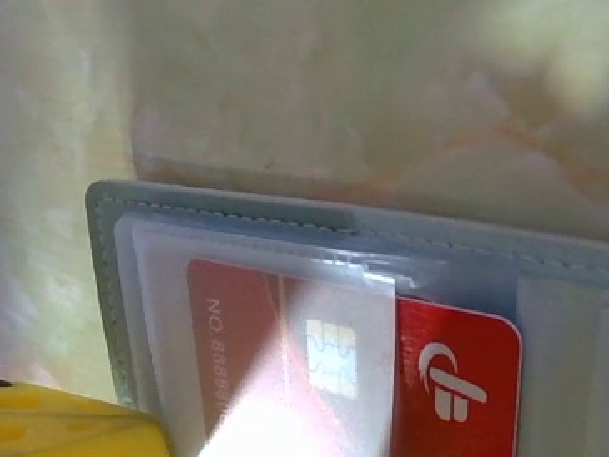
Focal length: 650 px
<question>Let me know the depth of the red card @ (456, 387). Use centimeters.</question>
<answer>About 8.1 centimeters</answer>
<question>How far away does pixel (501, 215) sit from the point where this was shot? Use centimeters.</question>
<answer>About 8.0 centimeters</answer>
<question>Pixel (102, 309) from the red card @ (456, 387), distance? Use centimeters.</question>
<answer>About 8.2 centimeters</answer>
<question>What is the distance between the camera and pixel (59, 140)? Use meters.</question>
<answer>About 0.140 meters</answer>
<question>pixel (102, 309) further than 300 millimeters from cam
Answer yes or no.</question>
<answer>No</answer>
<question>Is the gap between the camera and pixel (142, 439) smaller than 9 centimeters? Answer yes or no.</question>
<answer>No</answer>
